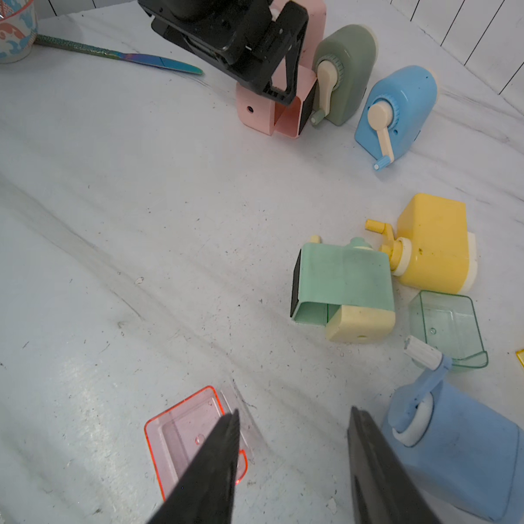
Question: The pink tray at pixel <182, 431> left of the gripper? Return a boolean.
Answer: true

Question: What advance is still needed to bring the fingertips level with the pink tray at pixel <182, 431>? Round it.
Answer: 8 centimeters

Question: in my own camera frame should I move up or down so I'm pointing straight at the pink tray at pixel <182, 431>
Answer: down

